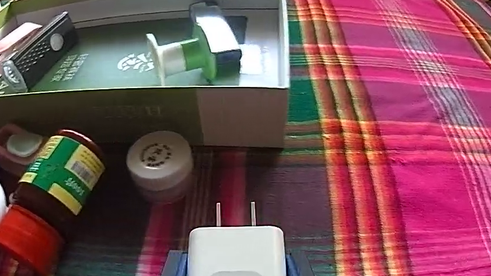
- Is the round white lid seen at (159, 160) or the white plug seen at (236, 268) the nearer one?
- the white plug
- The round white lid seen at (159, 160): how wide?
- about 1.1 in
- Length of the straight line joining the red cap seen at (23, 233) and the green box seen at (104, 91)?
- about 2.7 in
